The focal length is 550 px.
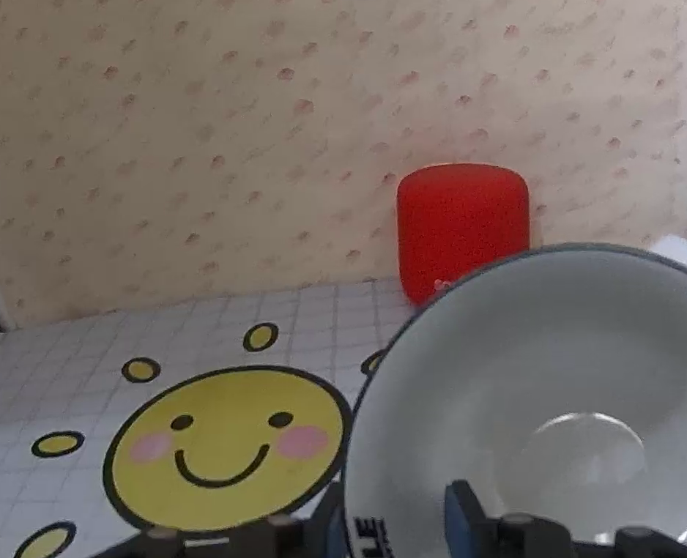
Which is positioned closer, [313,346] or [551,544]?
[551,544]

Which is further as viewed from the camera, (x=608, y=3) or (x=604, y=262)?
(x=608, y=3)

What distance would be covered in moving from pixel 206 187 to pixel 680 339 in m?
0.306

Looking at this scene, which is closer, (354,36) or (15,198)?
(354,36)

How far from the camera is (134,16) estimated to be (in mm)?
300

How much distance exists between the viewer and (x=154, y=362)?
313 mm

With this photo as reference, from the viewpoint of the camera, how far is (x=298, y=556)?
9.6 centimetres

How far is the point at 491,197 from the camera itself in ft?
0.946

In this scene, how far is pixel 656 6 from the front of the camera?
0.946ft

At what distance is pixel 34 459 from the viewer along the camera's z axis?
0.238 m

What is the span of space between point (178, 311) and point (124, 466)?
16.1 cm

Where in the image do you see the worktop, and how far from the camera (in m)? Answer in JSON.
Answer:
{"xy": [20, 419], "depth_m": 0.274}

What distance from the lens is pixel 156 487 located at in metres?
0.213

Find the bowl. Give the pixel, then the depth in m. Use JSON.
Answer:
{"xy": [577, 419], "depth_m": 0.145}

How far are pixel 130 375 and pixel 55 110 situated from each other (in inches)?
7.54

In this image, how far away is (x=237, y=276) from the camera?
38.5 centimetres

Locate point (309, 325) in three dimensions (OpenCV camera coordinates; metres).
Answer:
(-0.021, 0.028, 0.334)

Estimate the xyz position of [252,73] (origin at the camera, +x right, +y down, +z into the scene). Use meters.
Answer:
(-0.059, -0.131, 0.323)

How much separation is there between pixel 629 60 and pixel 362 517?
1.104ft
